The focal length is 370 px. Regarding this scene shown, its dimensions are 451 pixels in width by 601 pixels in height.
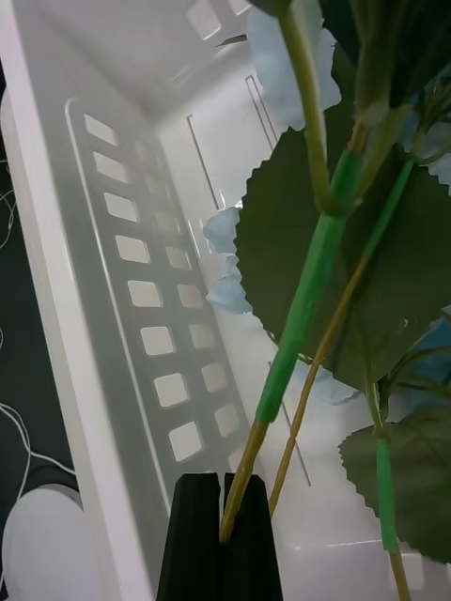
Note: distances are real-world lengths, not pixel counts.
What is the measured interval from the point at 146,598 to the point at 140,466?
0.047 meters

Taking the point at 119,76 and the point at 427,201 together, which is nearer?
the point at 427,201

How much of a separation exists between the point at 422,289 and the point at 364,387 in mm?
42

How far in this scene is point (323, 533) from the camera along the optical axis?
0.678 ft

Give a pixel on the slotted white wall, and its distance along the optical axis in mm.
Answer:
(140, 311), 187 mm

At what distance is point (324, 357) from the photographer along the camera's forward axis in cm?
14.6

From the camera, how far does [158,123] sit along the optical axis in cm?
26.9

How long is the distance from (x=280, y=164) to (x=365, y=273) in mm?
55

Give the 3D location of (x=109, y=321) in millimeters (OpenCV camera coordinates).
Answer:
(-52, 10, 168)

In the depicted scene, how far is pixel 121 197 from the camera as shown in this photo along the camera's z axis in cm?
20.8

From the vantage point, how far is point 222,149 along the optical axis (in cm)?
25.1

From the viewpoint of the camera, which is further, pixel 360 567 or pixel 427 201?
pixel 360 567

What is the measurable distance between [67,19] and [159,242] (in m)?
0.133

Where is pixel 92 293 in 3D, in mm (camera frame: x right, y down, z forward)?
(-59, -3, 166)

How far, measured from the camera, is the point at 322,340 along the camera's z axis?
0.146m

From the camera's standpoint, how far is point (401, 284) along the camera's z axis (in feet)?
0.444

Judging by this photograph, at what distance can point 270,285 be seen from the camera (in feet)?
0.521
